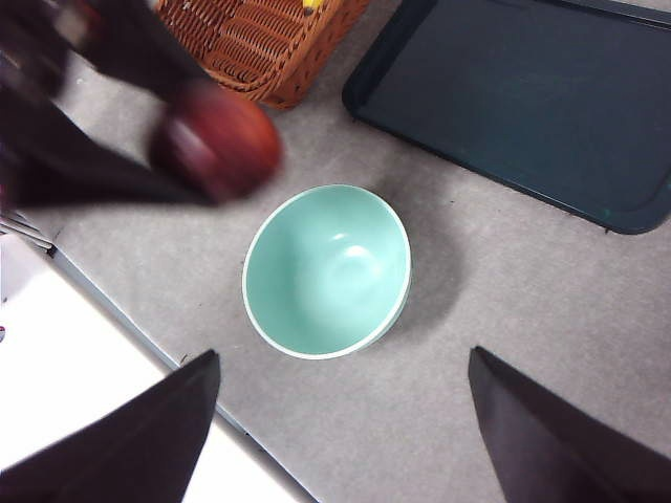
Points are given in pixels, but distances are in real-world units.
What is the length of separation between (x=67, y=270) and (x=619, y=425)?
49.1 cm

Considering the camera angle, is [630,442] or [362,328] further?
[362,328]

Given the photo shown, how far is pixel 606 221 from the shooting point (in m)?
0.305

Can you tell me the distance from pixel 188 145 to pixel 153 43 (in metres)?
0.049

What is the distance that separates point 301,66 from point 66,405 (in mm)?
359

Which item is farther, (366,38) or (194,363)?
(366,38)

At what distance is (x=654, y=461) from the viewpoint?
7.2 centimetres

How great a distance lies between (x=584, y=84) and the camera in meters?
0.344

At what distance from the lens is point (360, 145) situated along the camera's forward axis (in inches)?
15.76

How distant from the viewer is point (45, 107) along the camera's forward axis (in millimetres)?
152

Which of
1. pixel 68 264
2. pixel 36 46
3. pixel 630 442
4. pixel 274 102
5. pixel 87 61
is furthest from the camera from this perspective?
pixel 68 264

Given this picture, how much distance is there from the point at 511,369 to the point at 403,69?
0.352 m

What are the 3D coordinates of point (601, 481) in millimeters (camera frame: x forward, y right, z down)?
(69, 38, 34)

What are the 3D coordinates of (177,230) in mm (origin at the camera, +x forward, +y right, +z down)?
(440, -154, -19)

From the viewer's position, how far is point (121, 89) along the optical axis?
1.771 ft

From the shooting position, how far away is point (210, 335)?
38.9cm

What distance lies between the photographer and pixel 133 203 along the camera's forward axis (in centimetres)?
16.7

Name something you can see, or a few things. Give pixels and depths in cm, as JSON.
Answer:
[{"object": "bowl", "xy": [327, 270], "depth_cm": 36.9}]
